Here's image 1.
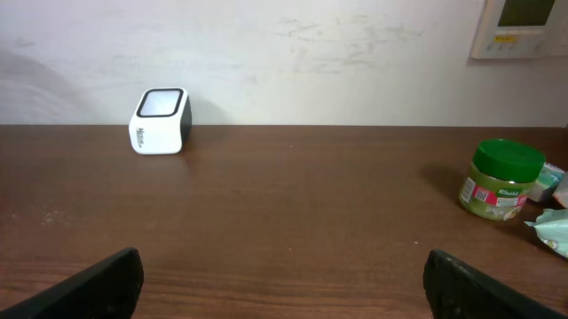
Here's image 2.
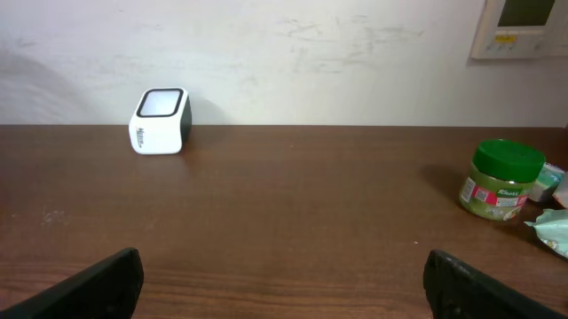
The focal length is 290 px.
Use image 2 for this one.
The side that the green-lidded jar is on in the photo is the right.
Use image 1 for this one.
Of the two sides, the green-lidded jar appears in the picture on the right.
